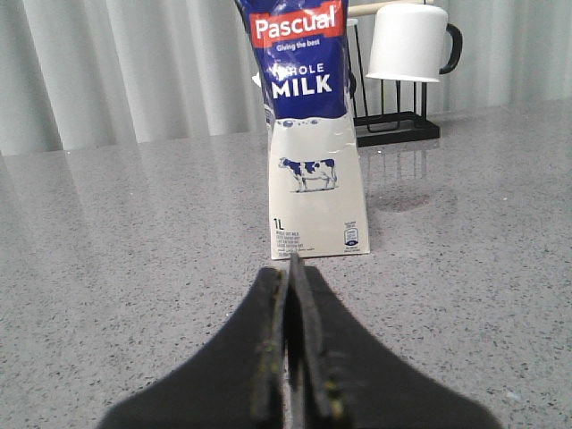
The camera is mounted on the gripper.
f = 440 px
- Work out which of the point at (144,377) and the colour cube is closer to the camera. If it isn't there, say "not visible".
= not visible
